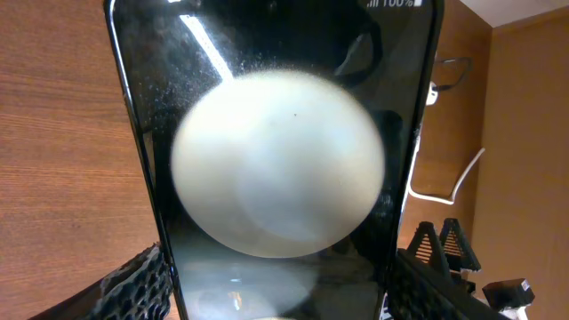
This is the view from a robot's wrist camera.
If you stretched a string from point [496, 17] straight to point [196, 308], how long would it be?
[A] 105.6 cm
[B] 237.9 cm
[C] 158.5 cm
[A] 105.6 cm
distance from point [374, 198] to point [418, 273]?
[A] 2.3 cm
[B] 3.4 cm
[A] 2.3 cm
What's the camera's distance to point [496, 17]?
[A] 44.2 cm
[B] 81.1 cm
[C] 24.0 cm
[D] 148.9 cm
[B] 81.1 cm
Give me the range from the camera to point [316, 23].
[A] 22.3 cm
[B] 12.1 cm
[C] 41.1 cm
[D] 6.6 cm
[D] 6.6 cm
Is the distance from the camera to point [418, 273] greater than the distance to point [99, 228]?
[A] No
[B] Yes
[A] No
Find the real distance, not the image one, between point [76, 35] and point [316, 23].
[A] 63.5 cm
[B] 34.1 cm
[B] 34.1 cm
